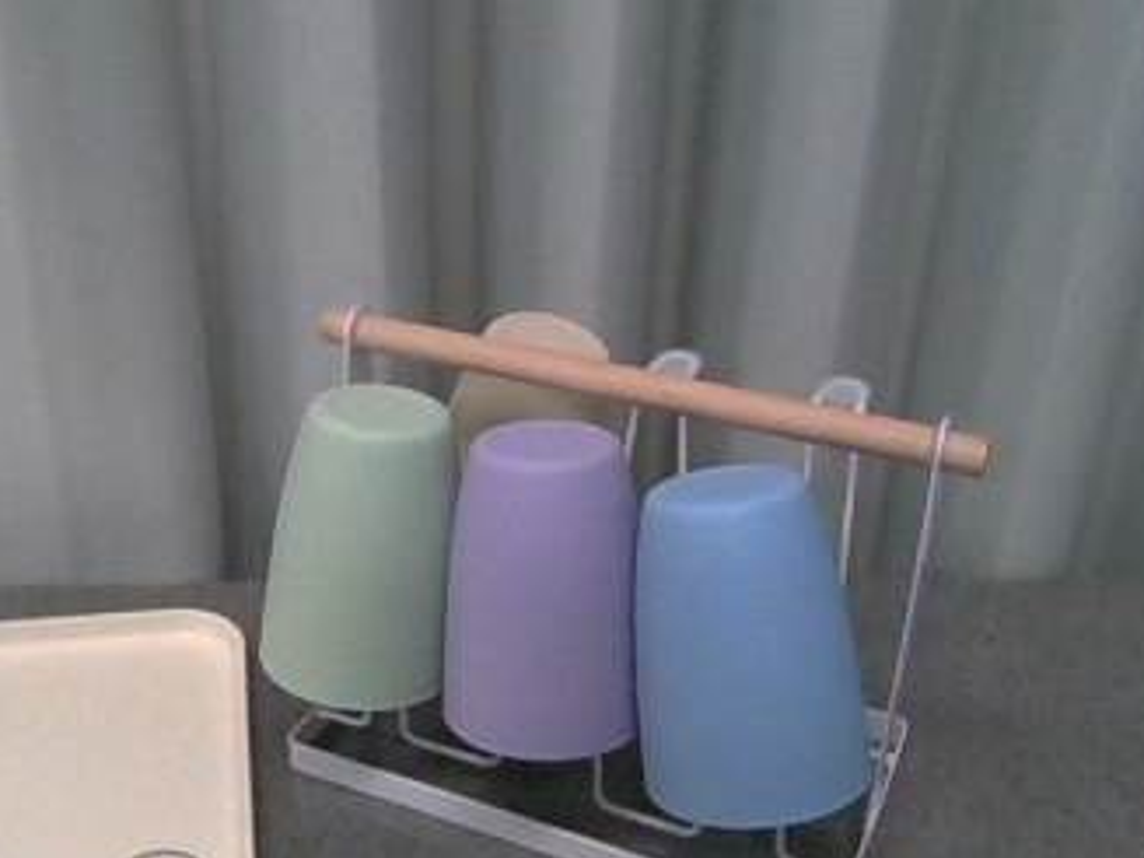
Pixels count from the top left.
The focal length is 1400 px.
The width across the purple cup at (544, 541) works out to 63 millimetres.
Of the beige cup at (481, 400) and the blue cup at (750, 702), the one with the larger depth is the beige cup.
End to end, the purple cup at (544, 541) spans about 117 millimetres.
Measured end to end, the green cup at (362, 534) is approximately 120 millimetres.
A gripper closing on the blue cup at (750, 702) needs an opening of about 68 millimetres.
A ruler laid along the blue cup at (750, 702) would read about 117 millimetres.
